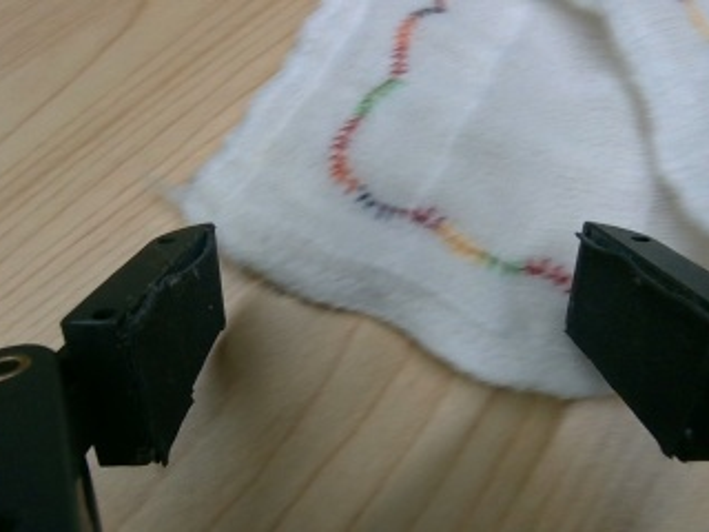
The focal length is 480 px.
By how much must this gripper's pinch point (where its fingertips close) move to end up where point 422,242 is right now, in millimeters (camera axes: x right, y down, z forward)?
(3, -8, 2)

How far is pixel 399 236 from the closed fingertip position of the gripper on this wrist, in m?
0.010

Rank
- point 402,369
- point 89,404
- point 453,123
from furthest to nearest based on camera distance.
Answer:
1. point 453,123
2. point 402,369
3. point 89,404

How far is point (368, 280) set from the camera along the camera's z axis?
0.360ft

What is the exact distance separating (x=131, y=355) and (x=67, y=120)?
0.092 m

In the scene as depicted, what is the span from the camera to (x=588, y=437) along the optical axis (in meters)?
0.096

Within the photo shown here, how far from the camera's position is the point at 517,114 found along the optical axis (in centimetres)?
12.7

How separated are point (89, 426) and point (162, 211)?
61 millimetres

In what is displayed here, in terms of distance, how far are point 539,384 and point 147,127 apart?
0.115 m

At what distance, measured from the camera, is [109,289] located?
73mm

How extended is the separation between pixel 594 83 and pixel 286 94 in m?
0.085

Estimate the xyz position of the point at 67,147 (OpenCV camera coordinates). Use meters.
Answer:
(-0.074, -0.031, 0.125)

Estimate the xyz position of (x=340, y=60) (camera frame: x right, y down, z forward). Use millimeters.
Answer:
(-4, -57, 134)

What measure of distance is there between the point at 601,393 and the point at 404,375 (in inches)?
1.64

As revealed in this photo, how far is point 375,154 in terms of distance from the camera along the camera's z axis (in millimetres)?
123

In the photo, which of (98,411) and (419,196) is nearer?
(98,411)

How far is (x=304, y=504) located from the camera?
9.3 cm

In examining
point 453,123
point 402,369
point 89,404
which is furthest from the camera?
point 453,123

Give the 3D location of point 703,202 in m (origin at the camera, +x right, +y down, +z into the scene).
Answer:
(0.086, -0.016, 0.116)

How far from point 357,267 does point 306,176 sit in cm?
2.8

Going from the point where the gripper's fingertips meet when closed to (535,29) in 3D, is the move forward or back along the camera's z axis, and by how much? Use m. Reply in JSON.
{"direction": "forward", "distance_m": 0.027}

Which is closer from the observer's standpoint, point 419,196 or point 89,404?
point 89,404

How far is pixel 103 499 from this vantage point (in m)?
0.094

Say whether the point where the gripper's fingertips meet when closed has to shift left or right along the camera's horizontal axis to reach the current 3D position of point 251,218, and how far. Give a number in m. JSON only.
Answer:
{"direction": "left", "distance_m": 0.037}

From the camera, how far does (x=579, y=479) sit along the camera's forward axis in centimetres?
9.3

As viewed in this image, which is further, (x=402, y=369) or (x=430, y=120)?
(x=430, y=120)

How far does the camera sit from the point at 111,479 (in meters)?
0.095
